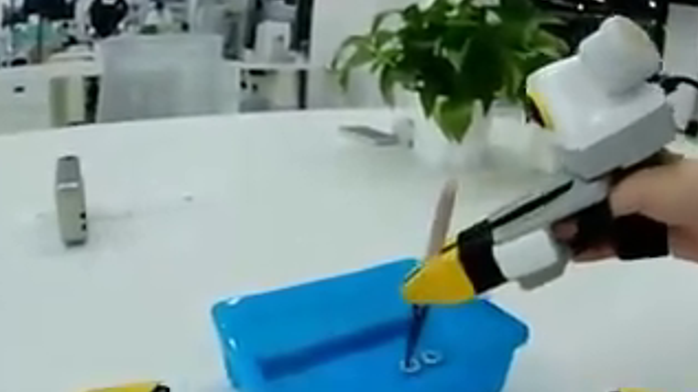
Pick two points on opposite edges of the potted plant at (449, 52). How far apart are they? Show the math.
Physical size: about 24.5 cm
Edge pixels: (398, 9), (509, 103)
Size in the image = sqrt((509 - 398)^2 + (103 - 9)^2) = 145 px
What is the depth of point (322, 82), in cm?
343.4
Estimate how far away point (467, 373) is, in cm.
24.8
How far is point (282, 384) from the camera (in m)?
0.27
